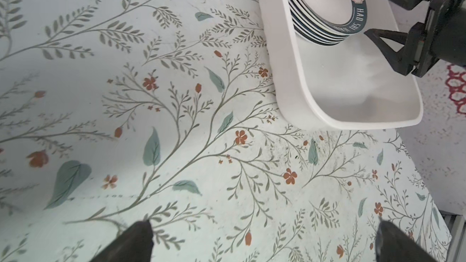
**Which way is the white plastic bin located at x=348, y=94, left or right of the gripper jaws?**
The white plastic bin located at x=348, y=94? right.

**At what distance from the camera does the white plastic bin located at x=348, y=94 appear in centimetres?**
Estimated at 38.4 cm.

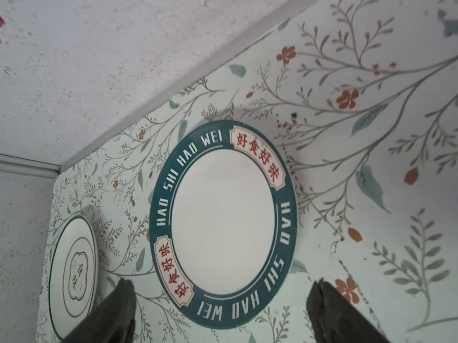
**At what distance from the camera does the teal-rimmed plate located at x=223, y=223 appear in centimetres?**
Estimated at 22.8 cm.

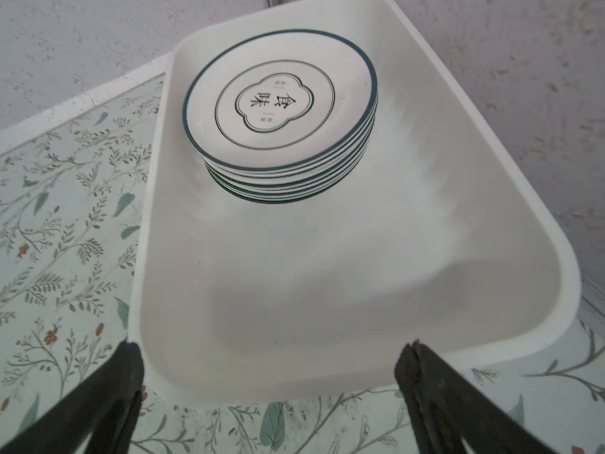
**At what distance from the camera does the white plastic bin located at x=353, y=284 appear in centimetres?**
Estimated at 22.1 cm.

